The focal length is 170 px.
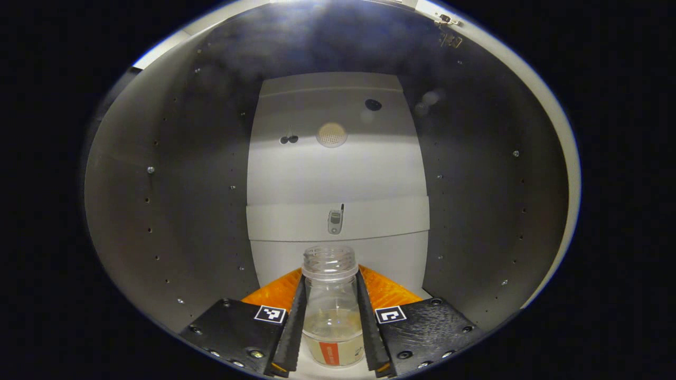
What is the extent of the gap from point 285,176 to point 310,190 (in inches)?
2.30

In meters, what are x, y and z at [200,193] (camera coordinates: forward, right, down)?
(0.169, -0.183, 0.004)

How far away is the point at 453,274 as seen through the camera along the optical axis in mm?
190

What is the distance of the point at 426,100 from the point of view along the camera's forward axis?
0.788 feet

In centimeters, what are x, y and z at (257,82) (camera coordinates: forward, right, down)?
(29.4, -20.0, -31.0)

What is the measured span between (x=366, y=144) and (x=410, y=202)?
0.154 meters

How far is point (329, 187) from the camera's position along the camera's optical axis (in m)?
0.303

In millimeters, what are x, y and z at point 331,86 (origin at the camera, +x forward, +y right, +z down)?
(325, -15, -286)

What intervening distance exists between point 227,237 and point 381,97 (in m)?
0.453

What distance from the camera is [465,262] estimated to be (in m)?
0.168

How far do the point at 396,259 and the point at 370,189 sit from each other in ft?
0.543

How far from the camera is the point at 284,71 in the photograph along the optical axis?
0.987 feet

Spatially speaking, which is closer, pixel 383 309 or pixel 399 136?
pixel 383 309

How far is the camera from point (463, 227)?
0.613 feet

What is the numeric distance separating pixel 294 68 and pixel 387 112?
0.863 feet

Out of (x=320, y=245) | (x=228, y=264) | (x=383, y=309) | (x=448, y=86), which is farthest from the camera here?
(x=320, y=245)

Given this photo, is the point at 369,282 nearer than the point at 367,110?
Yes

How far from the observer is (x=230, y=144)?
0.240 metres

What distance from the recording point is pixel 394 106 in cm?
32.4

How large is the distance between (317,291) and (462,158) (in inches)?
9.80

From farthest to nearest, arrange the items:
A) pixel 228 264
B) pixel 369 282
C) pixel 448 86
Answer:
pixel 228 264, pixel 448 86, pixel 369 282

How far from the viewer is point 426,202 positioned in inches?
11.68

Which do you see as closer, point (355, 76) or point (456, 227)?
point (456, 227)
